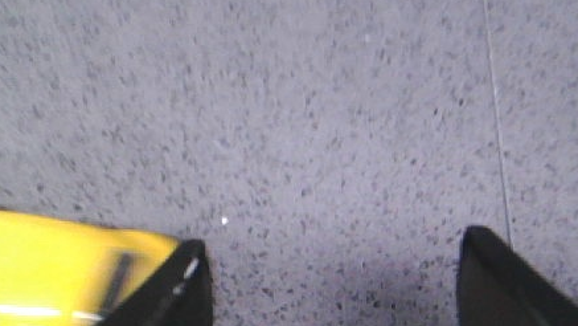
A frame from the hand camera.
Check whether the yellow beetle near (9,285) sits less than 6 cm away from the jaw tips.
Answer: no
